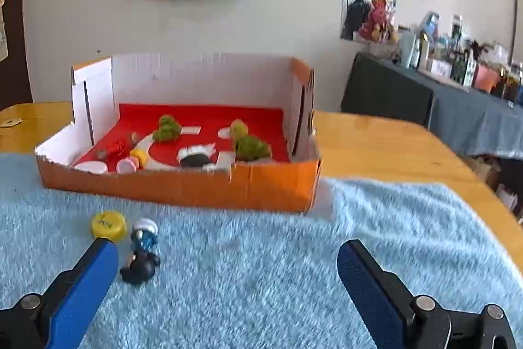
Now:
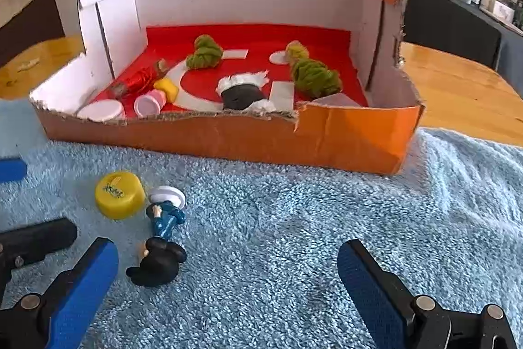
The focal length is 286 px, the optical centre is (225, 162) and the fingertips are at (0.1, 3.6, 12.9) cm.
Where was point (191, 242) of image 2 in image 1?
[162, 256]
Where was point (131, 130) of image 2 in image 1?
[118, 180]
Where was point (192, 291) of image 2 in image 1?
[164, 286]
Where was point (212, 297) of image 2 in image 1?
[179, 288]
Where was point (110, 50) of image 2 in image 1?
[92, 121]
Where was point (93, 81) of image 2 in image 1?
[78, 146]
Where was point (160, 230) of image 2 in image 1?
[142, 246]
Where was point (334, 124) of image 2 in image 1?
[255, 177]
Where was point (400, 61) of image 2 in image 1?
[313, 131]
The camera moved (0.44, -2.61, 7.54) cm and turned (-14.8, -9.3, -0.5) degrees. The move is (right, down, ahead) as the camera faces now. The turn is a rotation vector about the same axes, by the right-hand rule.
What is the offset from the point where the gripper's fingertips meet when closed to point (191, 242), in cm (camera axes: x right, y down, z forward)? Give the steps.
Same point in image 1: (162, 256)
Lens distortion: too large to triangulate
Depth by eye ≈ 14.4 cm
Right of the camera ≈ -1.8 cm
Down from the camera ≈ 4.2 cm
From the fingertips = (right, down, depth) - fingertips = (-1.8, 4.2, 14.4) - (0.1, 3.6, 12.9) = (-1.9, 0.6, 1.5) cm
Would closing now pinch that exact spot? maybe
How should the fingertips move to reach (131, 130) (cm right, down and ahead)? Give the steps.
Same point in image 1: (118, 180)
Lens distortion: too large to triangulate
Depth by eye ≈ 17.1 cm
Right of the camera ≈ -5.9 cm
Down from the camera ≈ -2.0 cm
From the fingertips = (right, down, depth) - fingertips = (-5.9, -2.0, 17.1) - (0.1, 3.6, 12.9) = (-6.0, -5.6, 4.2) cm
Would closing now pinch that exact spot? no
